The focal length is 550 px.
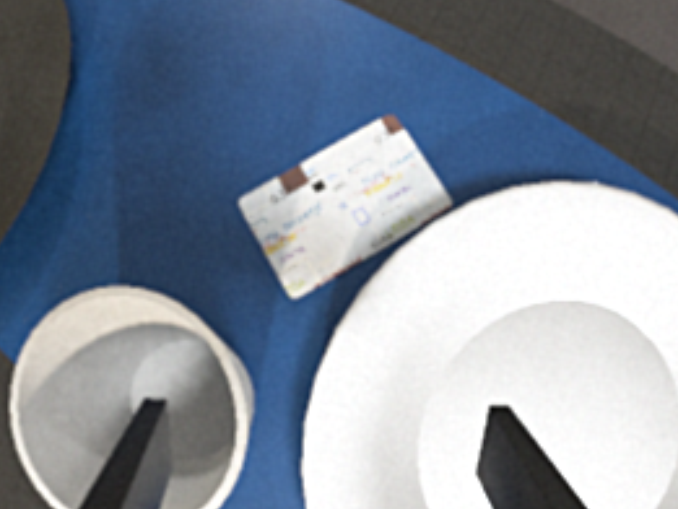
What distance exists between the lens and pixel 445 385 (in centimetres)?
23.4

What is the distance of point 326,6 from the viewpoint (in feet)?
0.89

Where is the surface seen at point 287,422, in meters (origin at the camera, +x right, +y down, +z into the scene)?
(-0.022, 0.075, 0.237)

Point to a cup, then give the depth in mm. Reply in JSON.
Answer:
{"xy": [102, 388], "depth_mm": 216}

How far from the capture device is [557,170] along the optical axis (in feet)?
0.83

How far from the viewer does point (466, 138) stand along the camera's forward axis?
0.26 m

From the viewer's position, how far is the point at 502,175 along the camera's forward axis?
0.829 ft

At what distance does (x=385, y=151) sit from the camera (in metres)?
0.26

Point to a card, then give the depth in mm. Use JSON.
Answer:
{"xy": [344, 206], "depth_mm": 252}

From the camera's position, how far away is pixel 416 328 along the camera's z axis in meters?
0.23

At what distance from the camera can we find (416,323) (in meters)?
0.23

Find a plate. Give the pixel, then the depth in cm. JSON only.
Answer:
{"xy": [583, 370], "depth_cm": 23.2}

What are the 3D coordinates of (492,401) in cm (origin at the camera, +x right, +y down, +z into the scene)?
(6.8, 6.5, 23.1)
